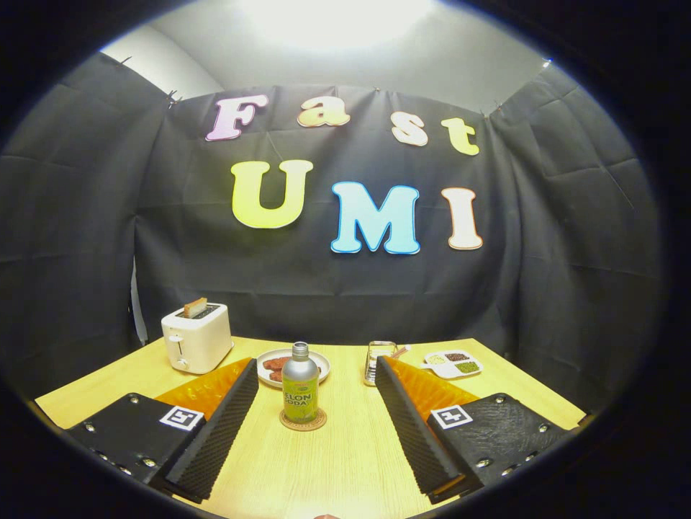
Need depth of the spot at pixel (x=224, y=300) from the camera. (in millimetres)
Approximately 836 mm.
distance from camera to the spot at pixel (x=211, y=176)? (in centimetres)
About 84.6 cm.
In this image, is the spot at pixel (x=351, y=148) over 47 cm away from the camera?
Yes
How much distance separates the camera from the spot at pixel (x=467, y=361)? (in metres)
The camera is 0.560 m from the spot at pixel (x=467, y=361).
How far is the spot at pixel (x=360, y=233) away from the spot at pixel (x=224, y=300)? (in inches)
Best guess: 24.0 in.
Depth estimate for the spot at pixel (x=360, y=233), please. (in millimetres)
Looks like 864 mm.
